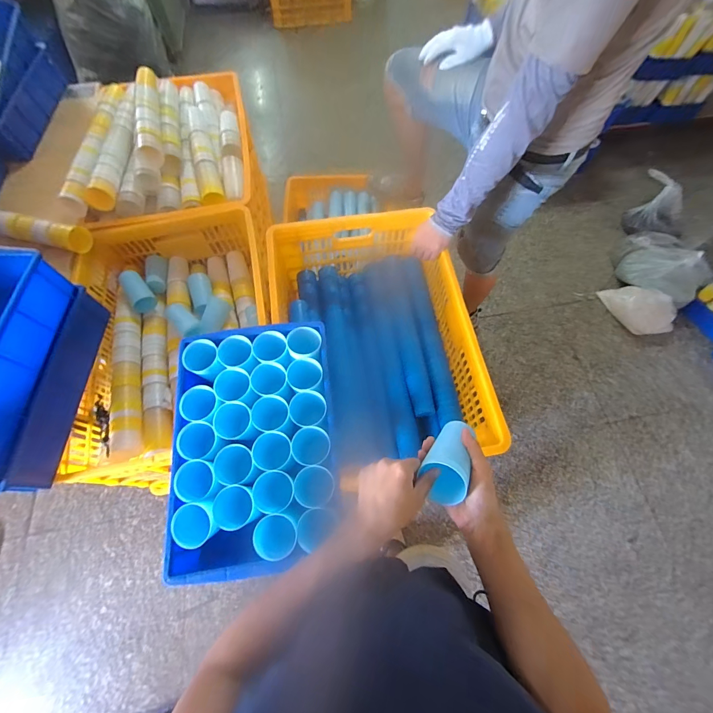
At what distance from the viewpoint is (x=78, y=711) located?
1006 millimetres

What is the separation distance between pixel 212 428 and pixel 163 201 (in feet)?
2.208

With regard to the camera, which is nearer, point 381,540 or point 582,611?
point 381,540

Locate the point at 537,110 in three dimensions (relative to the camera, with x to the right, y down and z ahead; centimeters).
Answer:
(31.5, -42.9, 58.8)

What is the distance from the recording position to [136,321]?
873 mm

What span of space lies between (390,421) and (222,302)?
0.550 metres

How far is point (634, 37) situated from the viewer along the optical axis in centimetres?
56.3

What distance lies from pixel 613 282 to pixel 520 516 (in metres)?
1.236

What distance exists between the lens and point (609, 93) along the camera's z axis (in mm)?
644

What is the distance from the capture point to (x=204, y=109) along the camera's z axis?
1.047 m

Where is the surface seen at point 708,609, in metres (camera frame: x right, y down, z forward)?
(1.156, 0.830, 1.108)

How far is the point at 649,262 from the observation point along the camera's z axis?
4.891 ft

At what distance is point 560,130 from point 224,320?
89.1 centimetres

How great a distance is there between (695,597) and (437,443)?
137.7 centimetres

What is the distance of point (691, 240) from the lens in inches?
68.43

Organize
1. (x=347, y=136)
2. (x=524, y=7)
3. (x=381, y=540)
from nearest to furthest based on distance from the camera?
(x=381, y=540)
(x=524, y=7)
(x=347, y=136)

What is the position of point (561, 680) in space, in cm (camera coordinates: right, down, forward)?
(20.6, 32.4, 33.8)

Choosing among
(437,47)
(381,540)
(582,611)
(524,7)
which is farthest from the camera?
(582,611)

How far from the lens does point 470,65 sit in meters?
0.852

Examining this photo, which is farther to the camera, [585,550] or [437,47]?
[585,550]

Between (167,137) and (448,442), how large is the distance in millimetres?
1053

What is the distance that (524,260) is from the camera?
5.496 ft

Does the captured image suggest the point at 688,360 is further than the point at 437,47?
Yes
